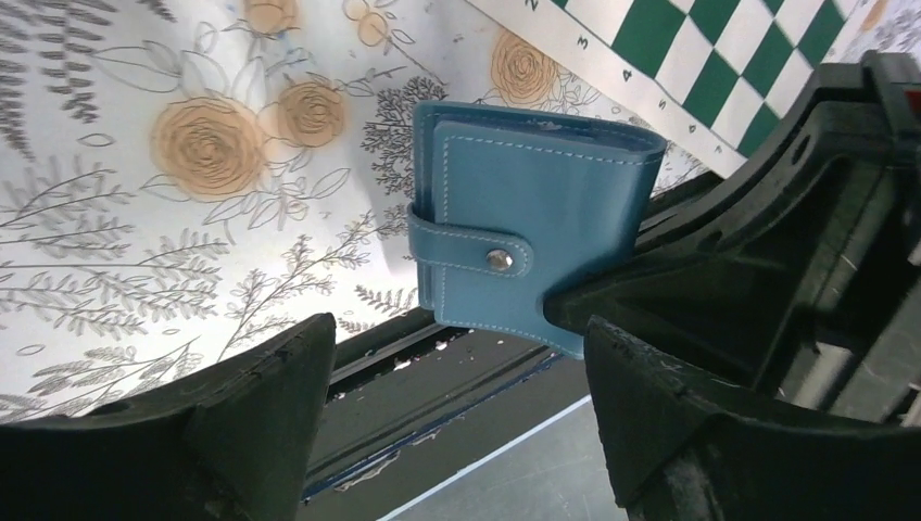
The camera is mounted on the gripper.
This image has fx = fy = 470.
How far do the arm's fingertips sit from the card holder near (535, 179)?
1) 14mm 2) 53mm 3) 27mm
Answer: 2) 53mm
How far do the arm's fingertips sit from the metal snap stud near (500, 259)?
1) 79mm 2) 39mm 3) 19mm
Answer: 2) 39mm
